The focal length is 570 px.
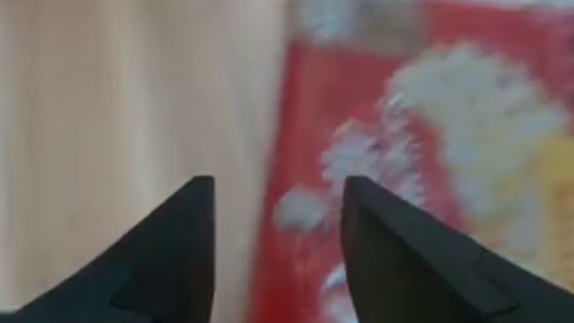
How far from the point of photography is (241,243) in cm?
16.4

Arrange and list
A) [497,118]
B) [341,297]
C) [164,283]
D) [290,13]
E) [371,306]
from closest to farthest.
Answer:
[164,283], [371,306], [341,297], [497,118], [290,13]

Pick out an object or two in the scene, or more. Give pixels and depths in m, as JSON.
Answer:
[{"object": "popcorn bag", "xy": [448, 181], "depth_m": 0.160}]

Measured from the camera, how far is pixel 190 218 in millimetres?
84

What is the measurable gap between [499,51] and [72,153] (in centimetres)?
13.3

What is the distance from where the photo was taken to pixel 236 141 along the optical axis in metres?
0.17

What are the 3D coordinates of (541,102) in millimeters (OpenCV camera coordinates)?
(73, -17, 171)

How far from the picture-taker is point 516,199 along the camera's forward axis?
0.16 m

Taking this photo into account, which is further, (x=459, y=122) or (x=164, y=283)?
(x=459, y=122)

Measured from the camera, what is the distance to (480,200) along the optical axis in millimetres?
159

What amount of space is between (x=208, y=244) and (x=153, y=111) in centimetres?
9.0

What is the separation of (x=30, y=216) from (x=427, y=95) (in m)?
0.12

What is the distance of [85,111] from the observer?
0.556 feet

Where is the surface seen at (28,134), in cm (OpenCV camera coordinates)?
(-7.9, -0.8, 16.5)

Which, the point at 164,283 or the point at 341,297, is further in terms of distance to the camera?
the point at 341,297

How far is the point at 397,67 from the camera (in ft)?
0.56

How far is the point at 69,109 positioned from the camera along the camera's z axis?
0.17 meters

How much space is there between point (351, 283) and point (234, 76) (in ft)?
0.31
